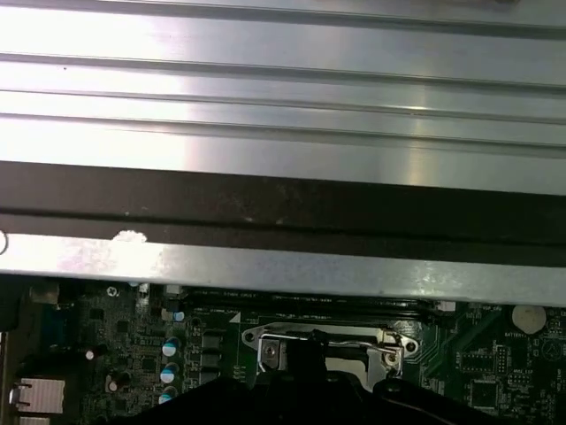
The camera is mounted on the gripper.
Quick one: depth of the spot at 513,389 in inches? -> 8.1 in
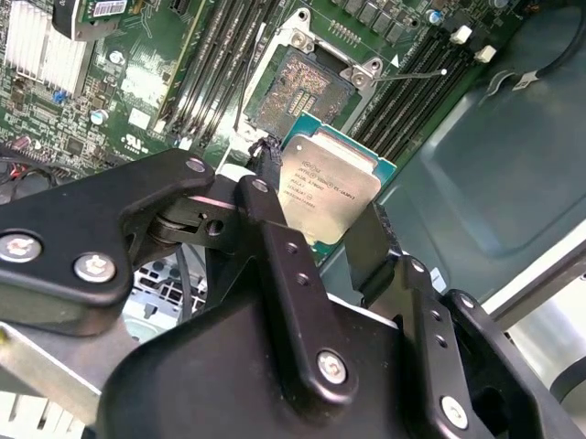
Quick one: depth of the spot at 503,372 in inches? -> 3.7 in
